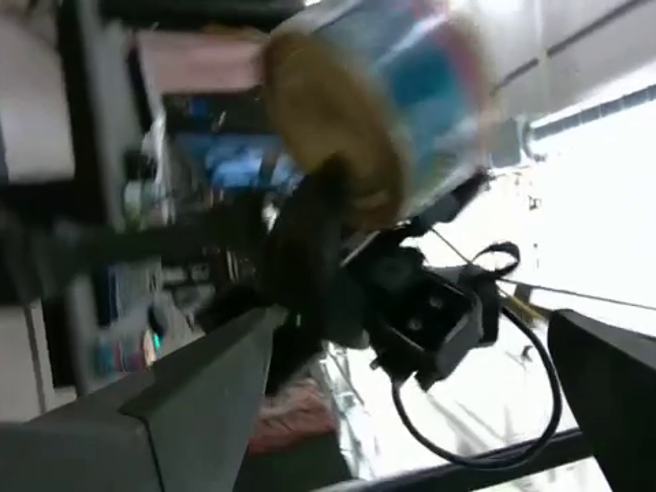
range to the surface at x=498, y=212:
3.038 m
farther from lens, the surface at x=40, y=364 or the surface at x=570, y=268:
the surface at x=570, y=268
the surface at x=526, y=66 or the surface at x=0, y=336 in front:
the surface at x=0, y=336
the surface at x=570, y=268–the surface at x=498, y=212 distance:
0.739 m
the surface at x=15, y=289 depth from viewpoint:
0.488 m
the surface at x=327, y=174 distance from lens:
0.194 m
